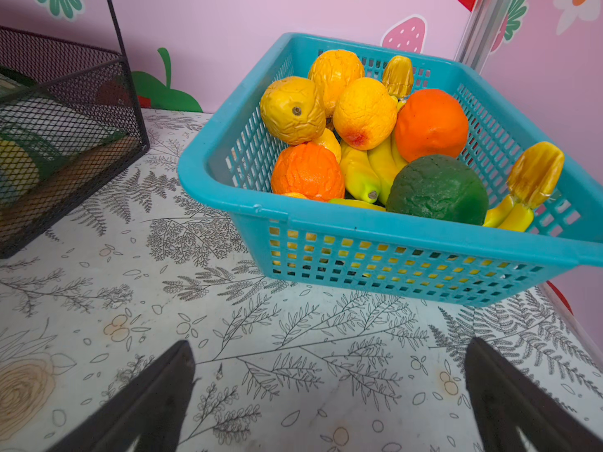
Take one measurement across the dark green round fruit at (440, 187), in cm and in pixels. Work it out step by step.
Real size ~ 6.0 cm
Endpoints: (394, 180), (486, 194)
Size in pixels = sqrt((486 - 394)**2 + (194 - 180)**2) = 93 px
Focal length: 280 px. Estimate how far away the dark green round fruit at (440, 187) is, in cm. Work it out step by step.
Depth = focal length * real size / size in pixels = 280 * 6.0 / 93 = 18.1 cm
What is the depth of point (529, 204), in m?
0.20
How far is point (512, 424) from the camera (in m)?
0.07
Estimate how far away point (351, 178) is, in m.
0.26
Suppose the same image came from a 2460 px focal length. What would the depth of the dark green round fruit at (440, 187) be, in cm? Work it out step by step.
Depth = focal length * real size / size in pixels = 2460 * 6.0 / 93 = 158.7 cm
